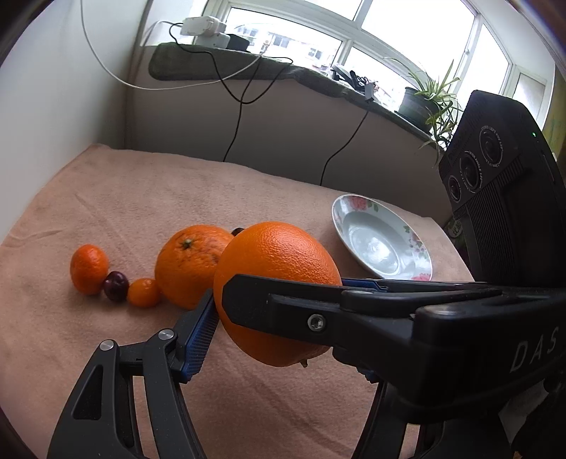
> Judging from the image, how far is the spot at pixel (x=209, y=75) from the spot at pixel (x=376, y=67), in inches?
45.8
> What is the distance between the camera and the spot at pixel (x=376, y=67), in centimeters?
91.6
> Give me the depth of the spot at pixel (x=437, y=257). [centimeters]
35.9
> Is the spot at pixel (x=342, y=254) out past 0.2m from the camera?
Yes
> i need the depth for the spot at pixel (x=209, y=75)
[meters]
0.329
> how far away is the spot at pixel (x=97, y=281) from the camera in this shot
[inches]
4.8
